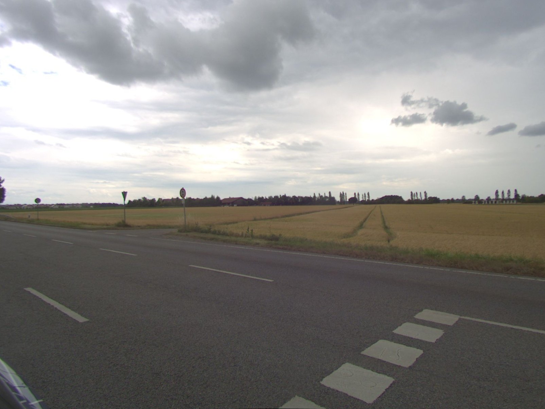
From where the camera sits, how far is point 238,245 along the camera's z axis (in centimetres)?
1495

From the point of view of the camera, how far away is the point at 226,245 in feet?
48.7

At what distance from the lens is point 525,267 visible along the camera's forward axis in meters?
7.82

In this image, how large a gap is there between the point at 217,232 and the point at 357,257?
39.4 ft

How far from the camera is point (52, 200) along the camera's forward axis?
137 feet

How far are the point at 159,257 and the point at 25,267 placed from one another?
3.31 meters

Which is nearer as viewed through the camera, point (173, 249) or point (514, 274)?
point (514, 274)

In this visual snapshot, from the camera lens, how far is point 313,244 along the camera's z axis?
13.8 m

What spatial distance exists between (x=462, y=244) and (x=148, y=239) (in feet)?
47.9

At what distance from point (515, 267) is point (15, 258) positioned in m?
13.8

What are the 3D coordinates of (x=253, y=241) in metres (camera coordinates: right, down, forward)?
(-0.88, 1.65, 15.54)

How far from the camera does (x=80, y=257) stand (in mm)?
10754

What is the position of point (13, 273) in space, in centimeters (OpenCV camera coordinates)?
(-590, 153, 784)

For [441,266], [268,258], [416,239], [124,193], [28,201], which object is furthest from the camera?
[28,201]

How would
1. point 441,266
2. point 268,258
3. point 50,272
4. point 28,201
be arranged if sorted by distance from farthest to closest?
point 28,201 > point 268,258 > point 441,266 > point 50,272

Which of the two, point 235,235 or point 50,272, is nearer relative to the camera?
point 50,272

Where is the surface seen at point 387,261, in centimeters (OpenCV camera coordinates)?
(325, 156, 958)

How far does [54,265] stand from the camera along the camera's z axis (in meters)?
9.05

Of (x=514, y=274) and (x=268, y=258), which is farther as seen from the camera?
(x=268, y=258)

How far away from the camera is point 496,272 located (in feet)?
25.8

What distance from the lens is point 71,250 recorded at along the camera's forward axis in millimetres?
12686

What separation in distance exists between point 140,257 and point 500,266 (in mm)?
9951

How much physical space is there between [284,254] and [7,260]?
8.12 meters
